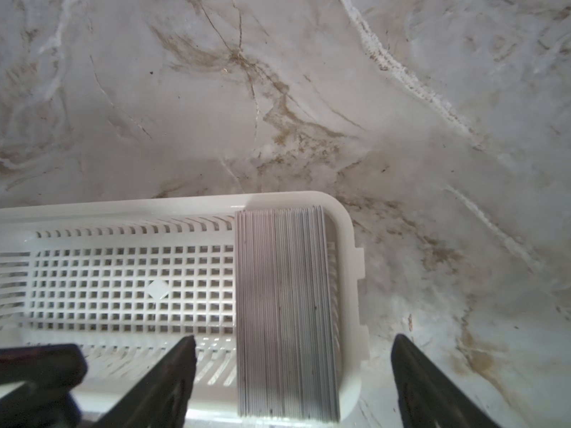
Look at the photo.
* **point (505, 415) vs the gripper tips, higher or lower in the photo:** lower
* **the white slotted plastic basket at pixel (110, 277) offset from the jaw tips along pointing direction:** 0.077 metres
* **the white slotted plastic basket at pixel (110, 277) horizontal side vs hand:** left
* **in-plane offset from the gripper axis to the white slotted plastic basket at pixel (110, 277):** 0.139 metres to the left, 0.032 metres down
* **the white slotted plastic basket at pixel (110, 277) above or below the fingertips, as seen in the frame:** above
